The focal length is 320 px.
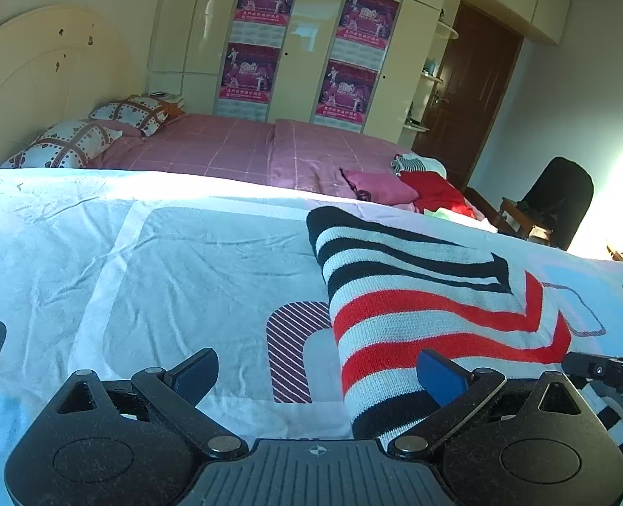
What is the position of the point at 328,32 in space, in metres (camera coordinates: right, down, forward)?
(0.110, -1.609, 1.935)

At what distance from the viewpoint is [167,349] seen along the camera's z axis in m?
0.184

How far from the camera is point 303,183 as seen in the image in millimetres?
1040

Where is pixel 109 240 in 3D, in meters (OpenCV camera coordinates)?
(-0.178, -0.014, 0.244)

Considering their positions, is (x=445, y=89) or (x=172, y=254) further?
(x=445, y=89)

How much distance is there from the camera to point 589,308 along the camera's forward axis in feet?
1.156

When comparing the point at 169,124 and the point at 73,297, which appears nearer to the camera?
the point at 73,297

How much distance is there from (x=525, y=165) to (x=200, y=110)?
2.967 meters

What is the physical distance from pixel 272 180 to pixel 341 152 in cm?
53.4

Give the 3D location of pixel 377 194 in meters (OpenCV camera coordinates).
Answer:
(0.221, -0.197, 1.061)

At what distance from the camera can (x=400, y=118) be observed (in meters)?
2.415

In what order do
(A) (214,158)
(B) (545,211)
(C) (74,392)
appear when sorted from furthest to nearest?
(B) (545,211) → (A) (214,158) → (C) (74,392)

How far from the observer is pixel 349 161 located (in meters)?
1.363

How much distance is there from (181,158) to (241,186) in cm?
90.0

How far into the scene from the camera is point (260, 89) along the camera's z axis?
7.087 feet

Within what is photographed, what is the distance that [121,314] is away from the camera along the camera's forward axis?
193 millimetres

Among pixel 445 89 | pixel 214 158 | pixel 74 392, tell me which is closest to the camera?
pixel 74 392

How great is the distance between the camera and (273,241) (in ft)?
1.004

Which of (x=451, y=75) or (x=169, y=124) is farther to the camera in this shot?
(x=451, y=75)

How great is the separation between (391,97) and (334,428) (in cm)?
258.6

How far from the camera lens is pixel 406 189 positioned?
115.2 cm

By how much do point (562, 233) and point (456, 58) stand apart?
1.907 metres

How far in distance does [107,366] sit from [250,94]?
2395 mm
